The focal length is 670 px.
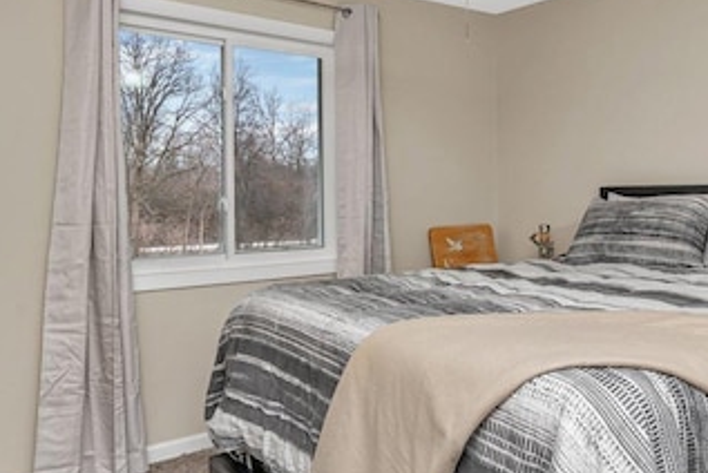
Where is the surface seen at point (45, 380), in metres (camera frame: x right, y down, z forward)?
(-1.22, 0.58, 3.03)

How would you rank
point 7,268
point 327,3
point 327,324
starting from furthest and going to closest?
point 327,3 > point 7,268 > point 327,324

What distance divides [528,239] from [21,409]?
9.43 feet

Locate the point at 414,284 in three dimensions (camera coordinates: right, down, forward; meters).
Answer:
(0.23, 0.17, 2.45)

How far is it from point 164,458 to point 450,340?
225 centimetres

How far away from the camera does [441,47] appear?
422 centimetres

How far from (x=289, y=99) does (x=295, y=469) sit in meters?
2.35

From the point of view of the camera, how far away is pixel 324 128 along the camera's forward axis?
3.91 meters

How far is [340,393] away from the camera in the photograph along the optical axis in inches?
67.0

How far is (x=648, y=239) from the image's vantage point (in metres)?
2.90

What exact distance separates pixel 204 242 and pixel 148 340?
1.79 ft

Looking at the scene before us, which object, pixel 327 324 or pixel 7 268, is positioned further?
pixel 7 268

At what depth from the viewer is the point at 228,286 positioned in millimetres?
3545

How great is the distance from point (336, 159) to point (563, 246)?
1514 millimetres

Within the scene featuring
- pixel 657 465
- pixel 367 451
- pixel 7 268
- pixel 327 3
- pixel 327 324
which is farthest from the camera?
pixel 327 3

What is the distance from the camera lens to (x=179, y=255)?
351 cm

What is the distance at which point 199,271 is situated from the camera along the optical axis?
3.45 metres

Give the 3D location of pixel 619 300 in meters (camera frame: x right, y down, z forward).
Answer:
(0.85, 0.20, 2.04)

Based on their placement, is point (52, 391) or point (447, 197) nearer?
point (52, 391)

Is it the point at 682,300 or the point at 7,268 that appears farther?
the point at 7,268

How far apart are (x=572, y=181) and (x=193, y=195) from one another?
2.17m

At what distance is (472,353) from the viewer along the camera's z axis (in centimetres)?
142

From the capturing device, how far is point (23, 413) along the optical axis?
3.06 meters
